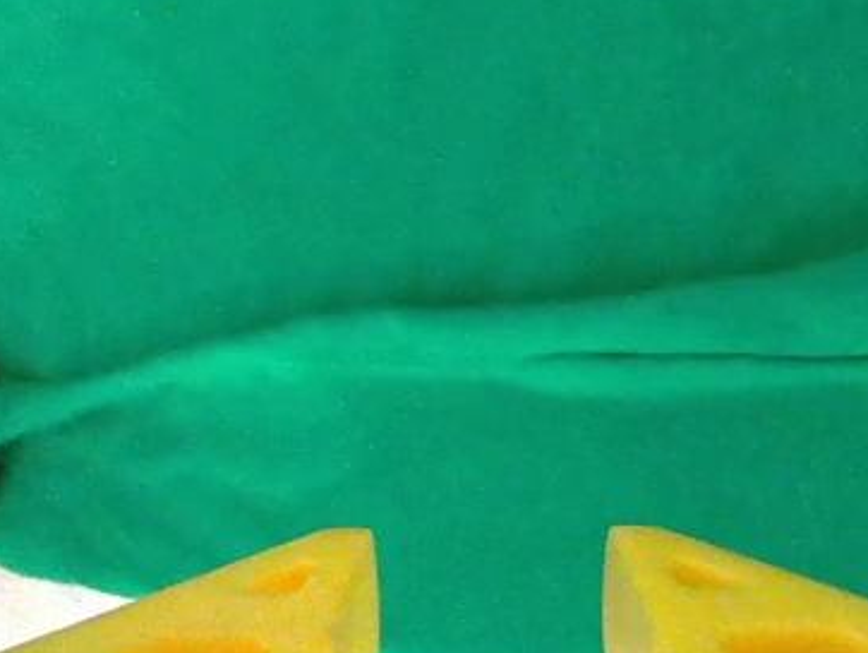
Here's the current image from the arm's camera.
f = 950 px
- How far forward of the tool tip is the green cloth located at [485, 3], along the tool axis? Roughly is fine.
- 0.11 meters
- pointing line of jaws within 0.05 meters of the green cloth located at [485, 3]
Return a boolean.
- true
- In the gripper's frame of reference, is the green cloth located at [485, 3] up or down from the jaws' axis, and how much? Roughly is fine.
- 0.03 meters up
